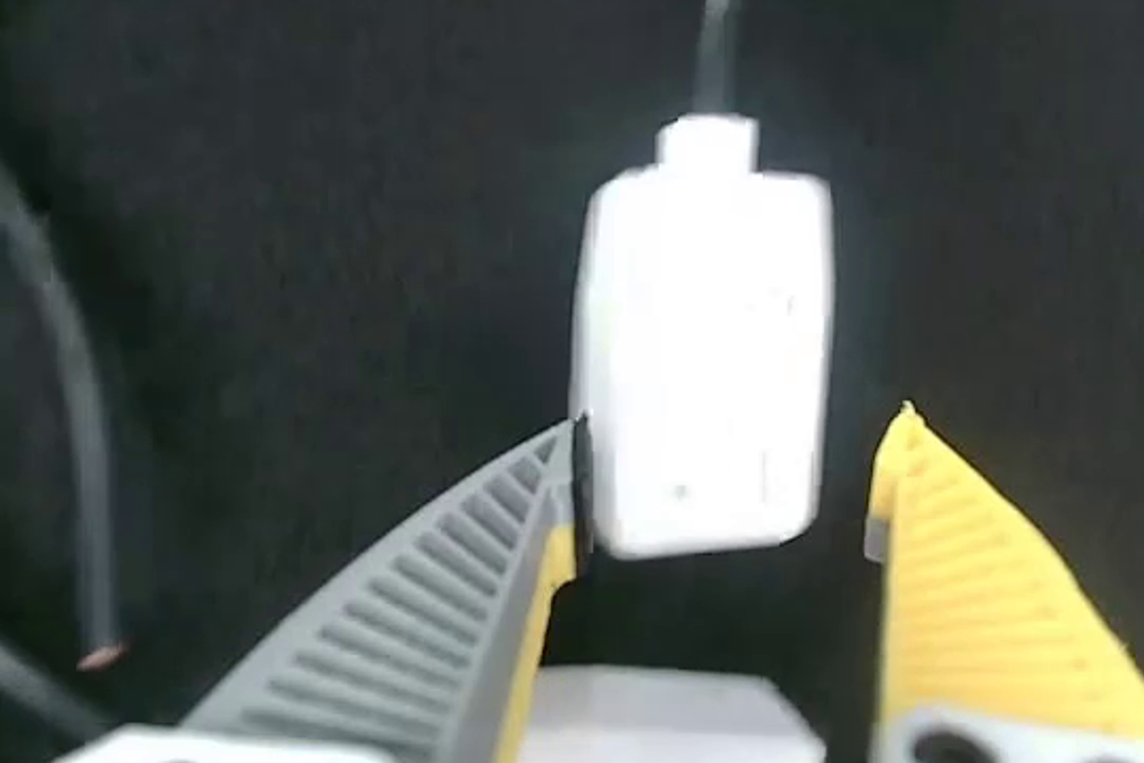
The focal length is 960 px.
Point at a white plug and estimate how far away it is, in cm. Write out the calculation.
Location: (706, 295)
Endpoints: (694, 550), (711, 116)
Size in the image = sqrt((711 - 694)^2 + (550 - 116)^2) = 434 px
Physical size ≈ 5.3 cm
Distance from the camera = focal length * physical size / size in the image = 960 * 5.3 / 434 = 11.7 cm
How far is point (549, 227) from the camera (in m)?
0.14
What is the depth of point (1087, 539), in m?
0.19
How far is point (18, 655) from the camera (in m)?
0.12
